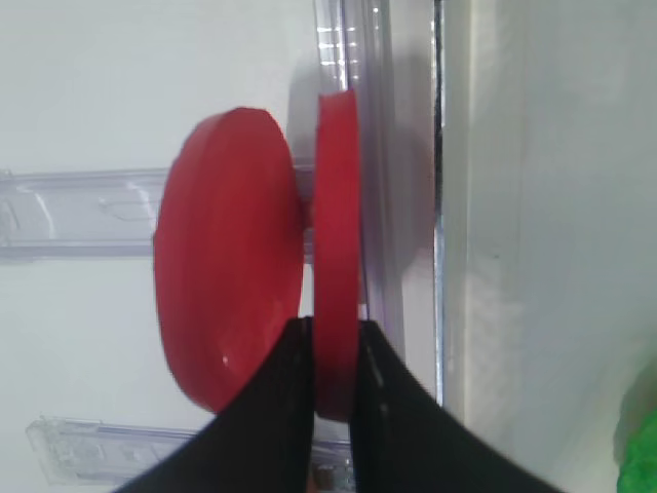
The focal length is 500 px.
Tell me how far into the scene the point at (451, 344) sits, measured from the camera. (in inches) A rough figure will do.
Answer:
7in or so.
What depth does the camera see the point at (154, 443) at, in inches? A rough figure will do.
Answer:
It's roughly 10in from the lens.
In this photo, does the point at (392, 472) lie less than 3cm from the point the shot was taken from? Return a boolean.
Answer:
False
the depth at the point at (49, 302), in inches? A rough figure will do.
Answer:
I'd estimate 9in.
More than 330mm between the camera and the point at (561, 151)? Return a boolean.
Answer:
False
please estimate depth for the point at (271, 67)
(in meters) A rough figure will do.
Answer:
Somewhere near 0.16m.
